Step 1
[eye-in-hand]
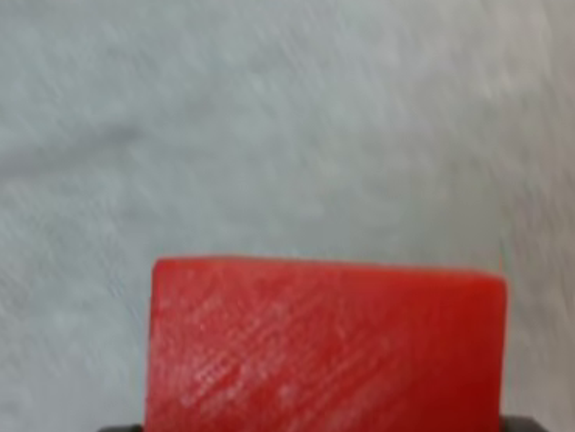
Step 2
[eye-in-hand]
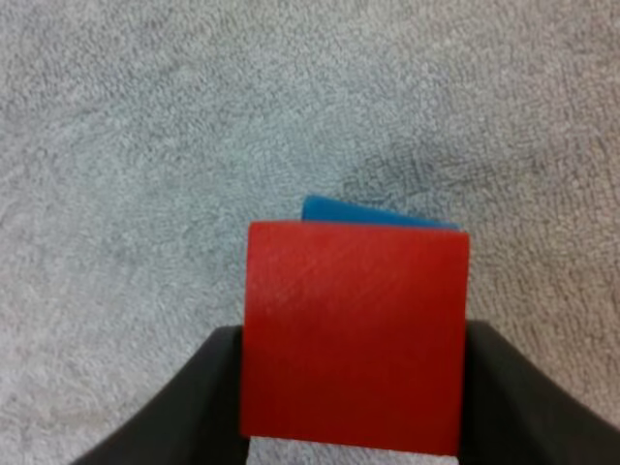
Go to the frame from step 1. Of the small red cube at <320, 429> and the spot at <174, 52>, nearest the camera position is the small red cube at <320, 429>.
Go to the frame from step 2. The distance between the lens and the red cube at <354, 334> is 0.113 m.
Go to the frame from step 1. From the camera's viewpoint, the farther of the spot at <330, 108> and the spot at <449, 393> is the spot at <330, 108>.
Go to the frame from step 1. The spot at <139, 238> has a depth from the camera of 0.377 m.
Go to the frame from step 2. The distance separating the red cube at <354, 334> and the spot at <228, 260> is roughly 0.092 m.
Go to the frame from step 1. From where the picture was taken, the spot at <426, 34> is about 0.397 m away.
